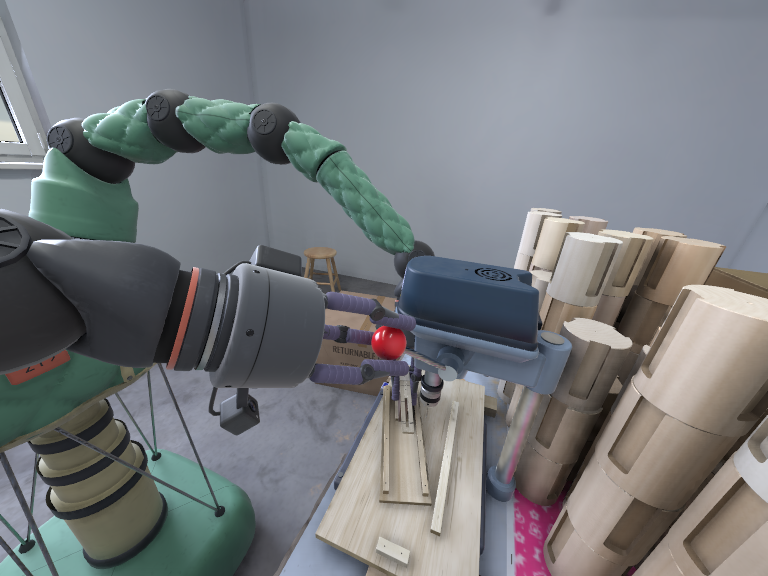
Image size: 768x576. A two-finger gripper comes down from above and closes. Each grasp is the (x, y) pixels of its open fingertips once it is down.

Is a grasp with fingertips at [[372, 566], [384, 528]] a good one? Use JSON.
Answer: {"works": true}

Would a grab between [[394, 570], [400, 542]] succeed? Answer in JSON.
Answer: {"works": true}

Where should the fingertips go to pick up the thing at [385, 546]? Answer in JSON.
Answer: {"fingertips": [[387, 572], [397, 536]]}

